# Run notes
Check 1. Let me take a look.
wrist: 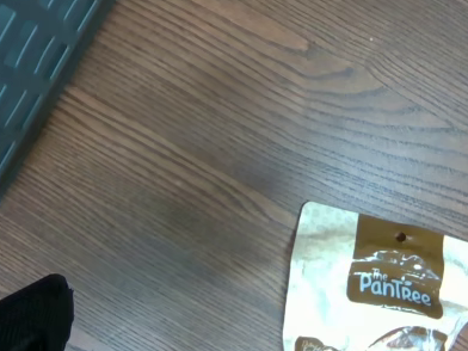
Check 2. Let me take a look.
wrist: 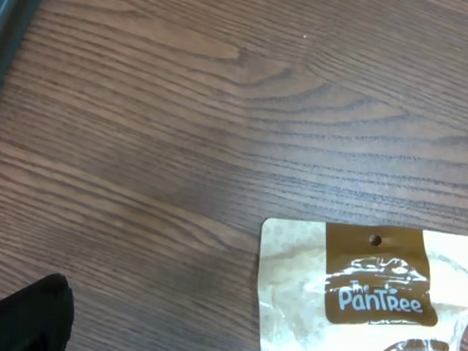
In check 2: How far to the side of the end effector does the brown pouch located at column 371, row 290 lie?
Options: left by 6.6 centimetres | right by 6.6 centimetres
right by 6.6 centimetres

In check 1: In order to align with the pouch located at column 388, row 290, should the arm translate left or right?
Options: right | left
right

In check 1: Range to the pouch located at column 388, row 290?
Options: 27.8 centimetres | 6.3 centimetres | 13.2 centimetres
27.8 centimetres

